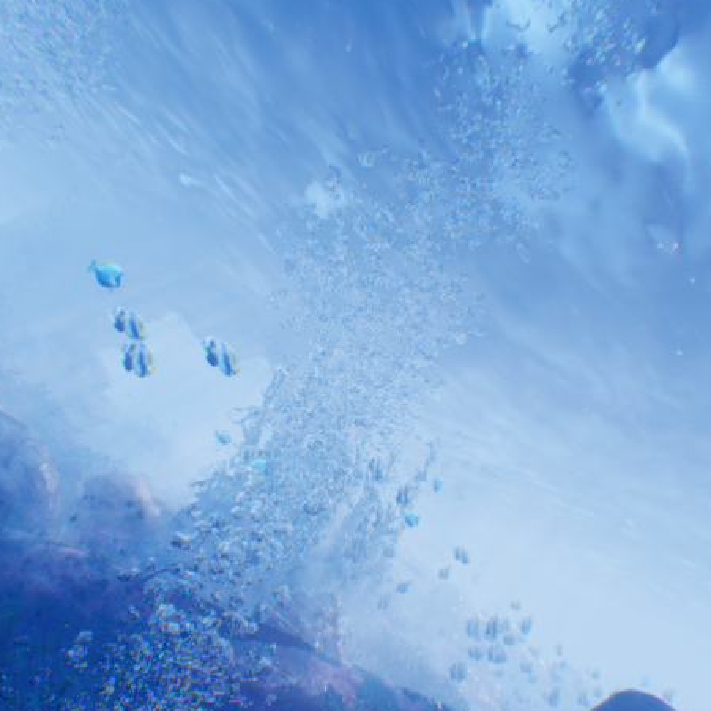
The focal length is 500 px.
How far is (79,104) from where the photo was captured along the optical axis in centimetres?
2128

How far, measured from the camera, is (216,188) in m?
21.3

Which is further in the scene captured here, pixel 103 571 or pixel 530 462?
pixel 530 462

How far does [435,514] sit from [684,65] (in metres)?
72.2

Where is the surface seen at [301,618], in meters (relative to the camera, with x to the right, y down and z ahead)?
(-0.89, 4.36, 7.98)

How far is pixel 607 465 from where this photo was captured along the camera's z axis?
82.4ft

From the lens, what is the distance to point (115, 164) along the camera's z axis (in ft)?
80.7

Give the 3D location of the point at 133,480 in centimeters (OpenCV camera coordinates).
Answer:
(-568, 322, 1251)

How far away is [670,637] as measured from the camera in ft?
200

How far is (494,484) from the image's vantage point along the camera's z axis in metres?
40.3

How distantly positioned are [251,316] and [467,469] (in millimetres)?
21955

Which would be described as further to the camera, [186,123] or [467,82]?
[186,123]

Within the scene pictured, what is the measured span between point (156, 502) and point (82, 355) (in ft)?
63.9

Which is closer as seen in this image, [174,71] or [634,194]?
[634,194]

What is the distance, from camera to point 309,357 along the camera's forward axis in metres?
30.8

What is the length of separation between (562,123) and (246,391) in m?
58.8

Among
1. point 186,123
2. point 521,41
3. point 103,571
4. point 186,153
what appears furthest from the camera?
point 186,153

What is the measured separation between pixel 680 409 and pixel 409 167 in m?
12.4

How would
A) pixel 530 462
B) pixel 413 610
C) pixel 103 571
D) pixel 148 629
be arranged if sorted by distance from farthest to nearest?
pixel 530 462, pixel 413 610, pixel 103 571, pixel 148 629

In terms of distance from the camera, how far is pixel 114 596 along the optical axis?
6.20m

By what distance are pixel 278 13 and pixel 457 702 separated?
19.8 m

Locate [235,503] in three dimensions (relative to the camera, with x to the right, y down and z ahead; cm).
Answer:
(-316, 394, 1290)

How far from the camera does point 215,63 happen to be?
14.9 meters
